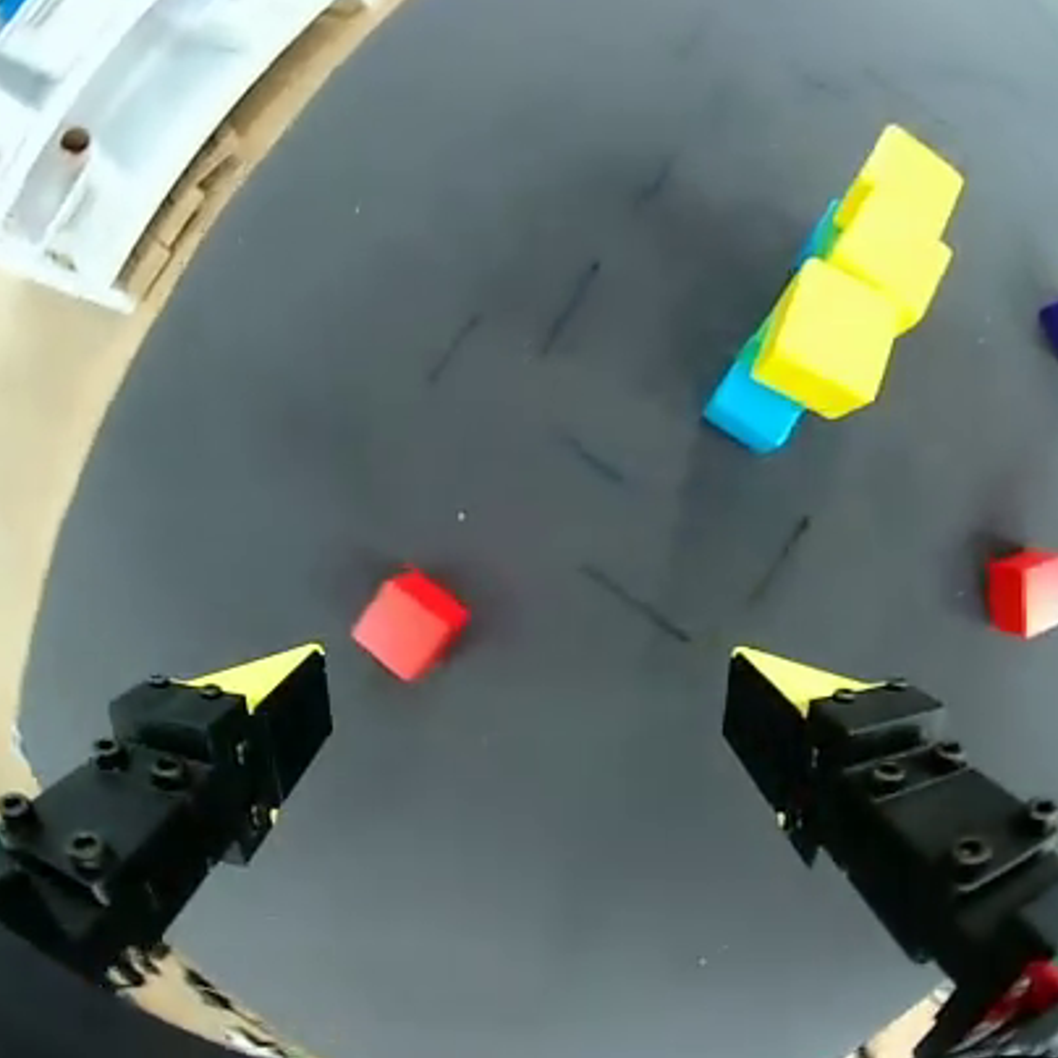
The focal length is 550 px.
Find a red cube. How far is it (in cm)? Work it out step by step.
Location: (412, 619)
Endpoints: (375, 599), (445, 650)
Size in pixels = sqrt((445 - 375)^2 + (650 - 599)^2) = 87 px
True size ≈ 3.3 cm
Distance = focal length * true size / size in pixels = 550 * 3.3 / 87 = 20.9 cm
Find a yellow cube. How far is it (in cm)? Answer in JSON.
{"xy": [878, 247], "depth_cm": 12.0}
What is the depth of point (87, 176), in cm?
81.5
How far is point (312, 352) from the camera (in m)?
0.247
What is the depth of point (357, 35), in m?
1.081
